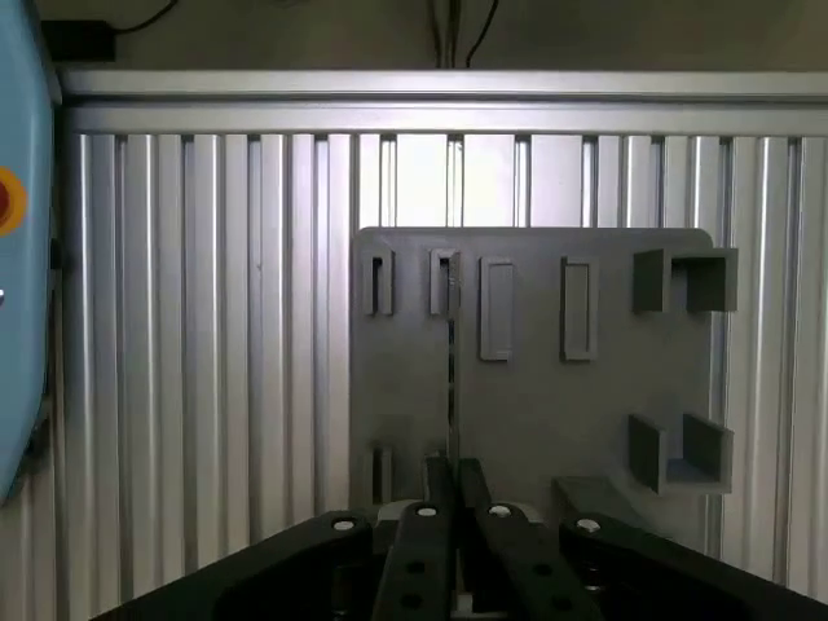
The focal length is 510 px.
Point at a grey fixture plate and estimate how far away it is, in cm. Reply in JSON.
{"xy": [559, 359], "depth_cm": 29.4}
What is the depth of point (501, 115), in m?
0.299
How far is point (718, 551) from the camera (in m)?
0.303
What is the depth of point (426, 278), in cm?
29.4
